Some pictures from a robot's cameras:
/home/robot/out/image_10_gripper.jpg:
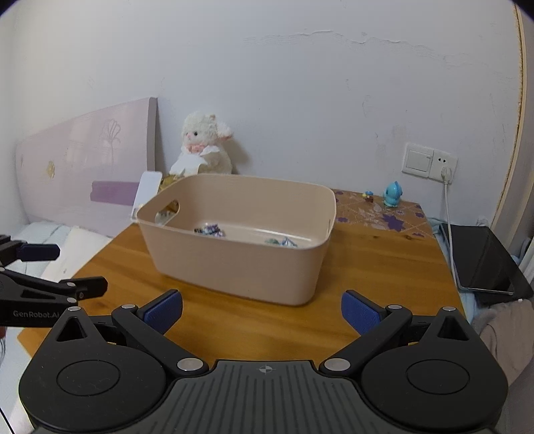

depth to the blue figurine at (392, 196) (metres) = 0.61
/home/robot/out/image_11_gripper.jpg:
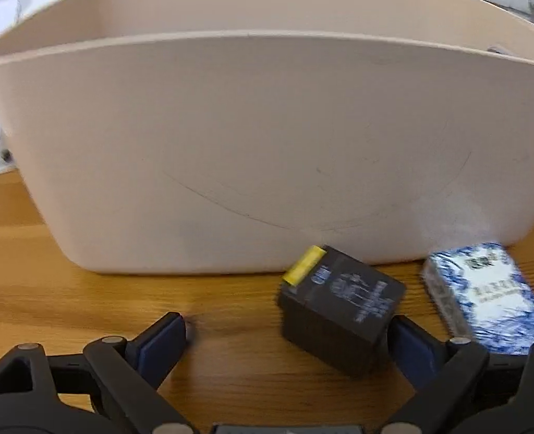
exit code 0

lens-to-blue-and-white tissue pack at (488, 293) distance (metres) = 0.15
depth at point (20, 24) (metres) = 0.15
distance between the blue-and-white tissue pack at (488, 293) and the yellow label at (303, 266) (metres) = 0.09
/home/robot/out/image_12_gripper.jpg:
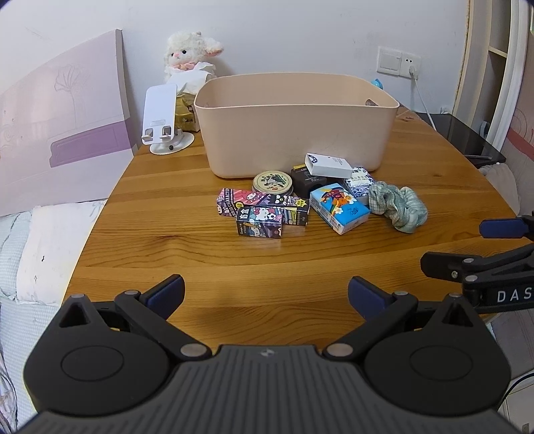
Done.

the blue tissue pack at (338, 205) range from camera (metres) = 0.29
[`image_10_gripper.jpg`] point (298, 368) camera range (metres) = 0.06
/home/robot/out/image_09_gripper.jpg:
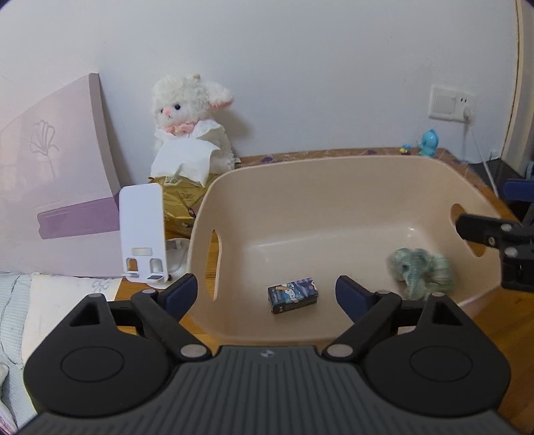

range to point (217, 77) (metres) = 0.45
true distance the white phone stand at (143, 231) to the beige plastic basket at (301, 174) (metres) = 0.20
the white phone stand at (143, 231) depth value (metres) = 0.27
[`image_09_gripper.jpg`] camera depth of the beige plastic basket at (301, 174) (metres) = 0.29
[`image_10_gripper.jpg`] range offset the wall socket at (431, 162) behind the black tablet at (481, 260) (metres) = 0.10
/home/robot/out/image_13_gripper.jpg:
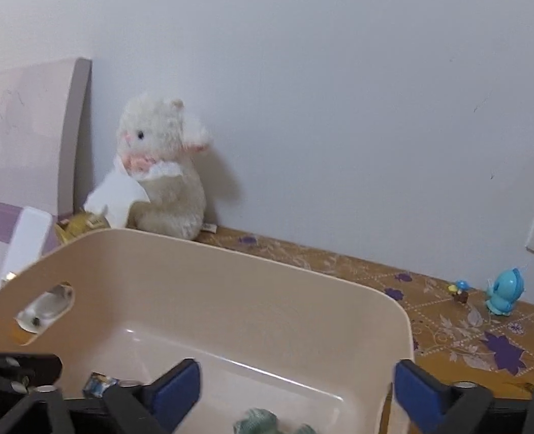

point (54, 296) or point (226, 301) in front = point (226, 301)
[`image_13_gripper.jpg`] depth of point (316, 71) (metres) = 0.51
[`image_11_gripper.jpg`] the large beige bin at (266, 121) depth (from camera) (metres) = 0.12
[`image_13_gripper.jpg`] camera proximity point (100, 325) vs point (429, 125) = point (100, 325)
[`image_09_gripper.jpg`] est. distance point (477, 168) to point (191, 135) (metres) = 0.75
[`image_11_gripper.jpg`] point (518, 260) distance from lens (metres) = 0.20
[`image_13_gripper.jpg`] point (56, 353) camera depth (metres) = 0.30
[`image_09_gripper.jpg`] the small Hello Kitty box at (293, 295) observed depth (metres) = 0.26
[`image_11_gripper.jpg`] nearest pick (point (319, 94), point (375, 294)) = point (319, 94)
